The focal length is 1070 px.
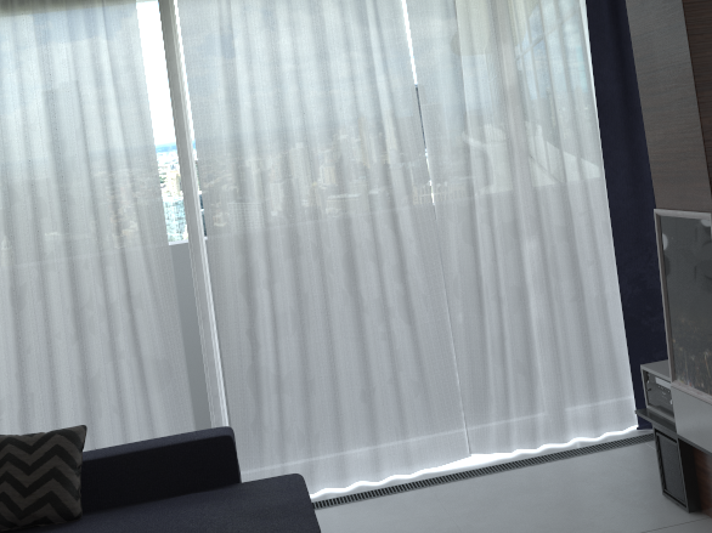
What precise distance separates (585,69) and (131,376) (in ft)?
8.82

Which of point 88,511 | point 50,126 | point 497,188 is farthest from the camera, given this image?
point 497,188

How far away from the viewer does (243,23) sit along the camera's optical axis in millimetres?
5128

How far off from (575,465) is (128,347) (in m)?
2.18

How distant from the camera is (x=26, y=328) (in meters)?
5.17

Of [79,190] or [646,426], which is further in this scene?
[646,426]

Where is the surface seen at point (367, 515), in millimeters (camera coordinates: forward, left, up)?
(4978, -57, -1080)

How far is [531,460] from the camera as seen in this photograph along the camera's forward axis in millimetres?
5374

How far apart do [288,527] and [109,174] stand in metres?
1.95

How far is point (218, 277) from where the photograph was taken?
5217 millimetres

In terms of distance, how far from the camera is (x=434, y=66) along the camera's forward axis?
5.28 m

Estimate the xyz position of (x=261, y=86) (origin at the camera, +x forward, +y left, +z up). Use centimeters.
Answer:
(522, 46, 88)

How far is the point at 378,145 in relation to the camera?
5.25 meters

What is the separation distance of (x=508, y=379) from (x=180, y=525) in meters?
1.93

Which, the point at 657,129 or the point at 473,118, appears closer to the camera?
the point at 657,129

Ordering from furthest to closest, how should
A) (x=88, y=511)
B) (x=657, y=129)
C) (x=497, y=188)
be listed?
(x=497, y=188) → (x=88, y=511) → (x=657, y=129)

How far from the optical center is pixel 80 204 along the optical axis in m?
5.20

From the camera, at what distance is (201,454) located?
4.68 m

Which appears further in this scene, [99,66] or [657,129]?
[99,66]

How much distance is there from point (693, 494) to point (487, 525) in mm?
841

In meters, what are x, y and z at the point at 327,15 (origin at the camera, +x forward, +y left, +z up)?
(5.22, 0.15, 1.24)

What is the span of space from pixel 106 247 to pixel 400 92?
1.59 metres

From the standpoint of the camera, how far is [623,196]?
5.46m
